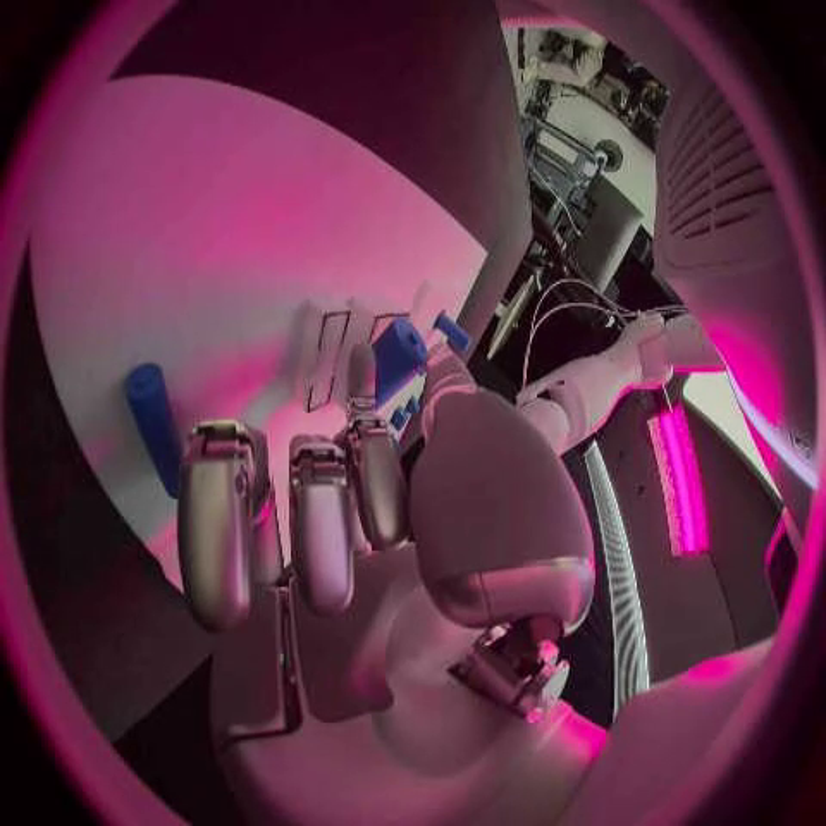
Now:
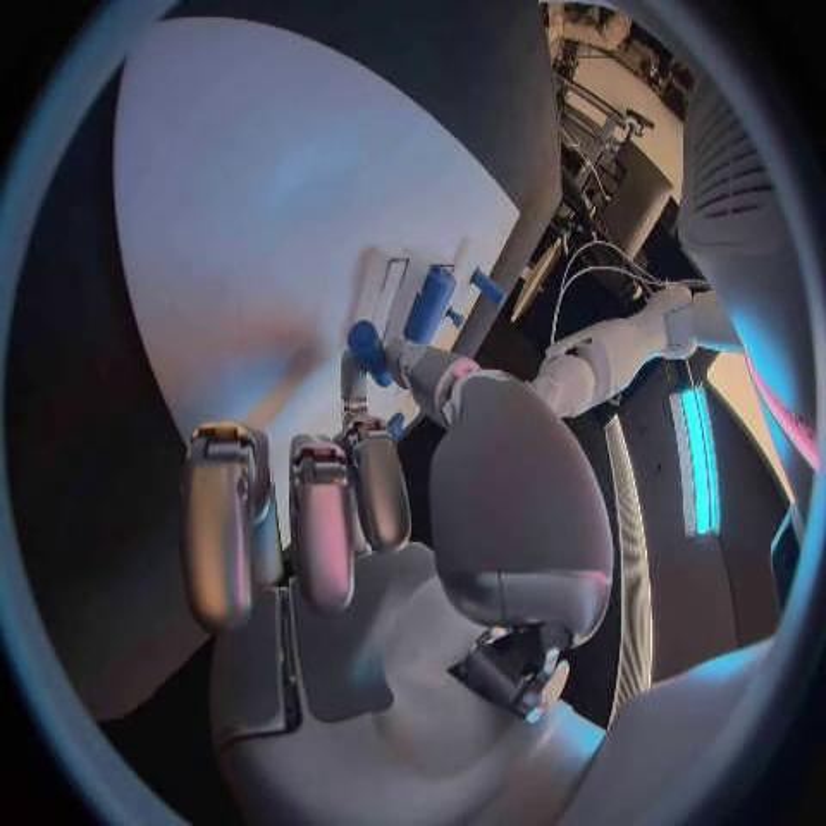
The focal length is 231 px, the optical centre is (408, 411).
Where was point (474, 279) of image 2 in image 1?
[437, 324]
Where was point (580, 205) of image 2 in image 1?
[552, 242]
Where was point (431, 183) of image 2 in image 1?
[377, 225]
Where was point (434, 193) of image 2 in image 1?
[383, 236]
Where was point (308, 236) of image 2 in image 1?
[230, 294]
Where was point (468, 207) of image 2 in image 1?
[426, 249]
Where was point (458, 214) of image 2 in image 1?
[414, 257]
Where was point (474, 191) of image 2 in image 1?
[432, 233]
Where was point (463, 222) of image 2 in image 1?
[421, 266]
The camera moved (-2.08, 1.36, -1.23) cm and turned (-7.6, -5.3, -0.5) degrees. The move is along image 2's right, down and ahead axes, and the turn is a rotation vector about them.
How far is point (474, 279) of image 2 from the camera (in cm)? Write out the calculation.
Same point in image 1: (437, 324)
Lens distortion: too large to triangulate
Estimated depth ≈ 25.2 cm
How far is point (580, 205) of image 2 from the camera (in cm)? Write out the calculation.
Same point in image 1: (552, 242)
Lens distortion: too large to triangulate
Estimated depth ≈ 47.4 cm
